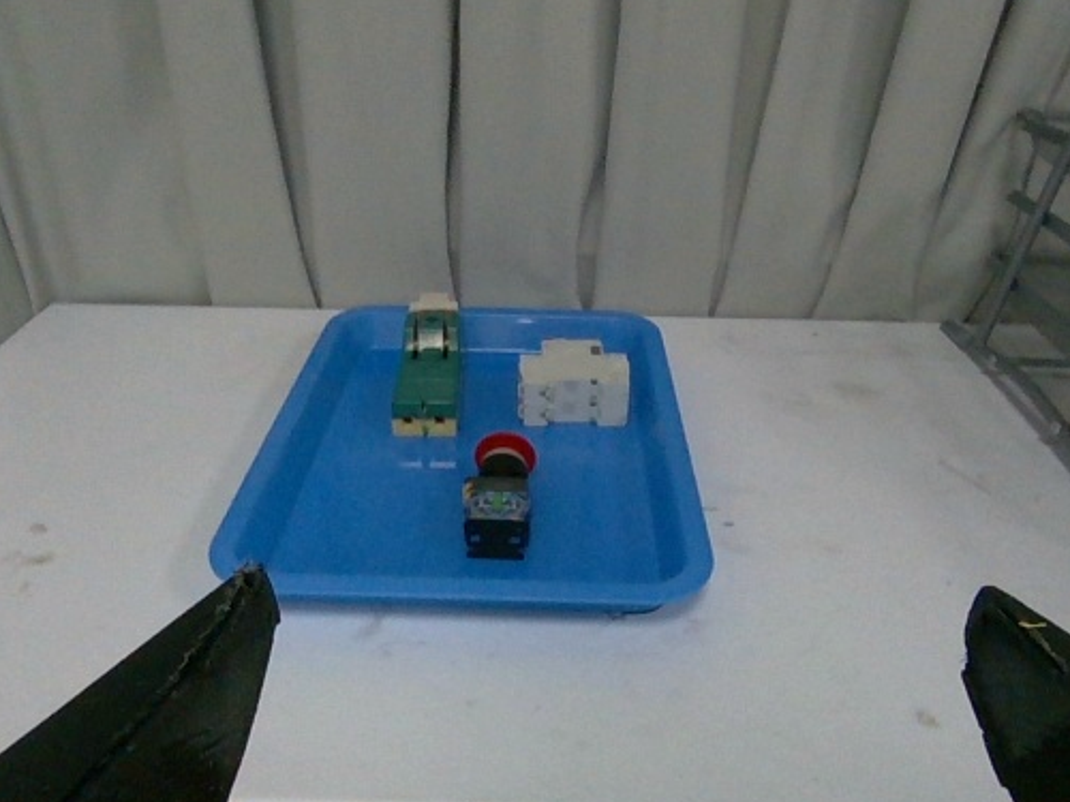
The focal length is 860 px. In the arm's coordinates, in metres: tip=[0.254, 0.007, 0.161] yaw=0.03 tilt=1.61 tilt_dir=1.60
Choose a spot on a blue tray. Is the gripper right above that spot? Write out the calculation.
Blue tray: pixel (313, 516)
Going straight down, the gripper lands: below the image
Error right in the image ≈ -0.132 m
Error up in the image ≈ 0.342 m
Image right, in the arm's axes = (cos(yaw), sin(yaw)) = (cos(0.03), sin(0.03)) = (1.000, 0.030)
Image up, in the arm's axes = (-sin(yaw), cos(yaw)) = (-0.030, 1.000)
Move = error right × image right + error up × image up = -0.132 × (1.000, 0.030) + 0.342 × (-0.030, 1.000) = (-0.142, 0.338) m
Goal = tip + move = (0.254, 0.007) + (-0.142, 0.338) = (0.112, 0.345) m
Distance to move = √((-0.142)² + 0.338²) = 0.367 m
Lined up (within 0.02 m)? 0.367 ≥ 0.02, so no
